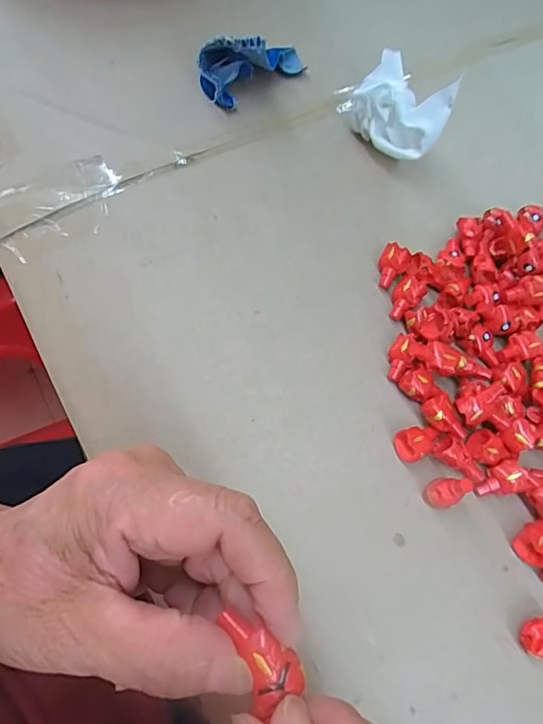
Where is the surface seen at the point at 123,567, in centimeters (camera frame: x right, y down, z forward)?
(-4.6, 6.3, 15.6)

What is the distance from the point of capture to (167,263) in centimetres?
29.3

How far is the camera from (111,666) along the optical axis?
146 millimetres

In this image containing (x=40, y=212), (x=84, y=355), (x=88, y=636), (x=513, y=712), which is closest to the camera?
(x=88, y=636)

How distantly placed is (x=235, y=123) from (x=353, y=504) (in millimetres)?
252

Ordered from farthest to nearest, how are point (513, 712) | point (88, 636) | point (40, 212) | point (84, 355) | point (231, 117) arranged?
point (231, 117)
point (40, 212)
point (84, 355)
point (513, 712)
point (88, 636)

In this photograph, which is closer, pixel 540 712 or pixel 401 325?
pixel 540 712

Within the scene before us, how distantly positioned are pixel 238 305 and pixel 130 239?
0.249 ft

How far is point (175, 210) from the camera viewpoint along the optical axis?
1.003 ft

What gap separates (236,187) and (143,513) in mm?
224

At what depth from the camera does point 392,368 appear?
0.274 metres

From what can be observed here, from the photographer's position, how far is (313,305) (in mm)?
292

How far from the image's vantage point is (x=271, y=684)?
5.75 inches

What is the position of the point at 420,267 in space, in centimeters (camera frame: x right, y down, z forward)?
(8.3, -5.3, 28.4)

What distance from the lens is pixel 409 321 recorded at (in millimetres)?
281

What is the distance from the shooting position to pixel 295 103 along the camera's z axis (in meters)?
0.350

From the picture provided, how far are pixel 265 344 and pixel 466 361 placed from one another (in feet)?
0.354

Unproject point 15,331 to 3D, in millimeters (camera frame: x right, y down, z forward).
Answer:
(-301, -35, 596)

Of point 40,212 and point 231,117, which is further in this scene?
point 231,117

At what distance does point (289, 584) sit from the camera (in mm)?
152

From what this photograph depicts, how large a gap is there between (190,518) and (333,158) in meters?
0.262

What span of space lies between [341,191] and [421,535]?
0.207 meters
